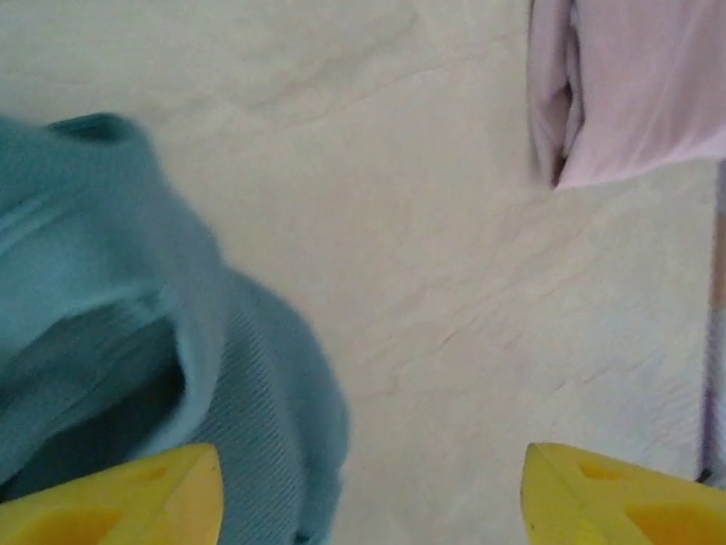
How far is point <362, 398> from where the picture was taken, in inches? Roughly 10.0 in
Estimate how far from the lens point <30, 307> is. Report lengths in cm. Roughly 10.7 cm
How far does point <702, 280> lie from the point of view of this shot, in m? Roughly 0.457 m
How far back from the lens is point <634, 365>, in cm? Roughly 40.8 cm
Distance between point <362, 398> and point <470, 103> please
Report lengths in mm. Roughly 145 mm
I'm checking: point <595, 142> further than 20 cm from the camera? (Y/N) Y
